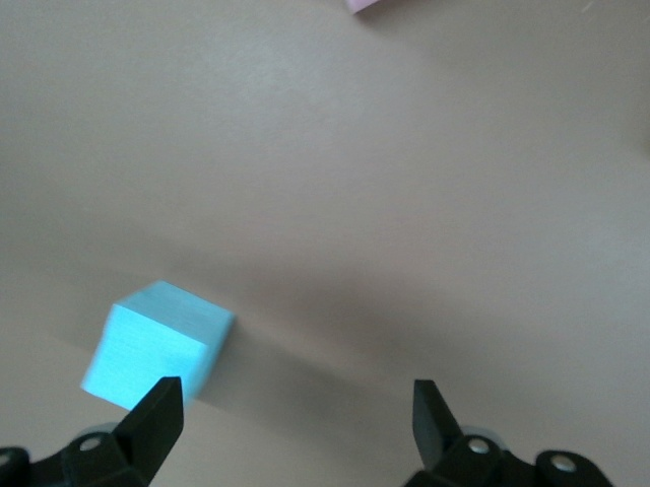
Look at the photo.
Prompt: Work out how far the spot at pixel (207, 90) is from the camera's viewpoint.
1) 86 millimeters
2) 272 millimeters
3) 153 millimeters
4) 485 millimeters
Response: 2

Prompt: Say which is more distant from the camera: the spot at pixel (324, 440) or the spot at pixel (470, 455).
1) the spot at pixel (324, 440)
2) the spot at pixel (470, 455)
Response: 1

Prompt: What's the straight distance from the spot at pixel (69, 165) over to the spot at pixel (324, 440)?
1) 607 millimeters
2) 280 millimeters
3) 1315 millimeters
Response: 2

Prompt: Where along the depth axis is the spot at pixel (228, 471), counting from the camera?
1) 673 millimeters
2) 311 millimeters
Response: 2

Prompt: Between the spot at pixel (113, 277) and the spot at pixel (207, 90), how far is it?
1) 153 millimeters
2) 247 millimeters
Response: 1

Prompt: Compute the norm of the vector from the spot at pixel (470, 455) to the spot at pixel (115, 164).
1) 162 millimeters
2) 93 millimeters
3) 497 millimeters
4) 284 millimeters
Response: 4

